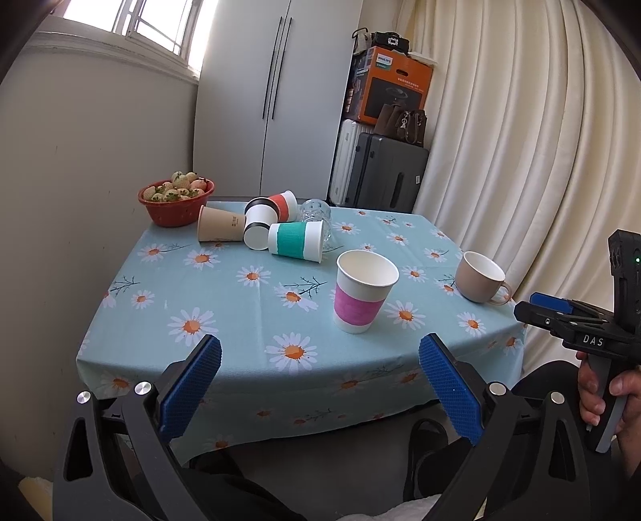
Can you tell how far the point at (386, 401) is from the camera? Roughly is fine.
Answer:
0.37 meters
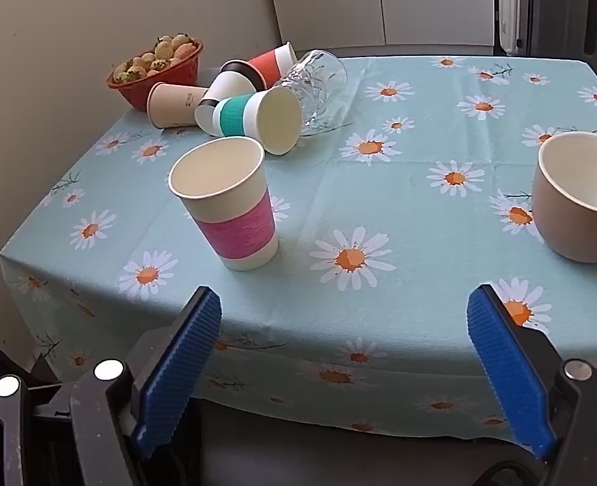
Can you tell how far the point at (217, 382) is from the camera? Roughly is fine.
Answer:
0.42 meters
